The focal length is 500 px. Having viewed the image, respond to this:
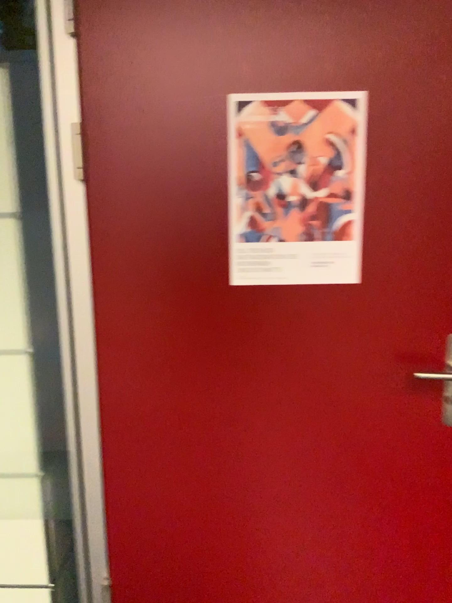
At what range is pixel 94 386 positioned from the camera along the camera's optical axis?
4.01 ft

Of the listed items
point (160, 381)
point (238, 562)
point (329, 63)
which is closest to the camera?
point (329, 63)

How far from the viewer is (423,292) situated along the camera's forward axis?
1.17m

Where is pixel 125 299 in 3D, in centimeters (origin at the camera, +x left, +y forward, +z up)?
(24, 118, -1)

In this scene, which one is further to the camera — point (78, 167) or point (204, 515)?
point (204, 515)

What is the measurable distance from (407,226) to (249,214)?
36 cm

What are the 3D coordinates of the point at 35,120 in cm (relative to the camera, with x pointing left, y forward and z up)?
(97, 258, 89)

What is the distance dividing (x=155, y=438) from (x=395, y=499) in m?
0.63

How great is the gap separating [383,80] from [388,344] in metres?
0.60

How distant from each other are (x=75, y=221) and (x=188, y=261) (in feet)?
0.89

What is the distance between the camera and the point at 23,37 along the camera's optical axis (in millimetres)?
1444

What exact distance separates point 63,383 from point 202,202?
551mm

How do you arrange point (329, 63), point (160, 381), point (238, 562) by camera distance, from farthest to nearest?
point (238, 562) → point (160, 381) → point (329, 63)

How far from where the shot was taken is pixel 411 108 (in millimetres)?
1106

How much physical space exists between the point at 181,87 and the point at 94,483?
38.1 inches

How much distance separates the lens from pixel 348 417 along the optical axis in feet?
4.08

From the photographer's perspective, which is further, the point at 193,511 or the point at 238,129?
the point at 193,511

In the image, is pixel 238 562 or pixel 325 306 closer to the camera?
pixel 325 306

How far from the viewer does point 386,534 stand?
1300 millimetres

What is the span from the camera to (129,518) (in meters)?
1.29

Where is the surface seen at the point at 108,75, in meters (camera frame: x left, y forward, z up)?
(0.25, 1.09, 0.47)

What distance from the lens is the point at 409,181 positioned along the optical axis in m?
1.13

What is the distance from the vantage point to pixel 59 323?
47.0 inches
